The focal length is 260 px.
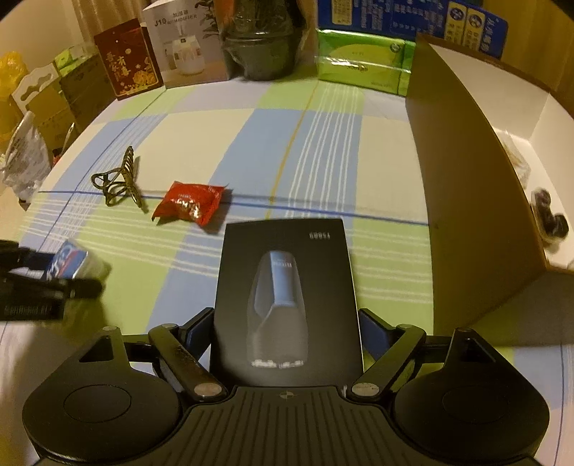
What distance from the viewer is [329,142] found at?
0.287m

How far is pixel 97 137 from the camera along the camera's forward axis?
35.9 centimetres

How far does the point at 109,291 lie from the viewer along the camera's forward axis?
0.203m

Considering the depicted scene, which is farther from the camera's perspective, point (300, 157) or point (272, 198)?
point (300, 157)

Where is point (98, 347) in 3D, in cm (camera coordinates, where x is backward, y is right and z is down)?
(-6.7, -6.1, 3.2)

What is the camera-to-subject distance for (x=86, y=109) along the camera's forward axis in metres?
0.802

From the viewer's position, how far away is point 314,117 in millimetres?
318

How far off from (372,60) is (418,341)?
1.305 ft

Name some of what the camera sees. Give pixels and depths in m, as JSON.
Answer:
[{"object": "counter", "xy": [323, 143], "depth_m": 0.286}, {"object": "black box", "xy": [285, 297], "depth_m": 0.122}]

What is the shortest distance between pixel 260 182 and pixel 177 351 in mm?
208

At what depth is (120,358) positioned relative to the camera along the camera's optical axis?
6.2 centimetres

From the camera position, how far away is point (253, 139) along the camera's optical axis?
0.298 m

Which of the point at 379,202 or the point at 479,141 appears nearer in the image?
the point at 479,141

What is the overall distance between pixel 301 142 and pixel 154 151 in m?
0.191

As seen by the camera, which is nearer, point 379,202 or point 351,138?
point 379,202

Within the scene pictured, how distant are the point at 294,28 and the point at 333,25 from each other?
61 mm

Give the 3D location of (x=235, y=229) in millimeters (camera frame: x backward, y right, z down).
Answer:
(-149, -28, -11)

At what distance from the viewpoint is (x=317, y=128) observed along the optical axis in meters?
0.303
